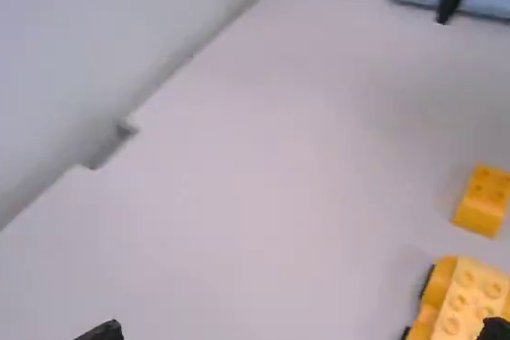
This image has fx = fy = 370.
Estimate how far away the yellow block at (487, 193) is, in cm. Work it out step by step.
Physical span ≈ 5.4 cm
Edge pixels: (472, 231), (498, 169)
Span in pixels = √((498 − 472)² + (231 − 169)²) = 67 px
Distance = focal length × physical span / span in pixels = 370 × 5.4 / 67 = 29.8 cm
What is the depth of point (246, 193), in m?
0.330
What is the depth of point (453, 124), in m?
0.346
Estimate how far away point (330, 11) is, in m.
0.480
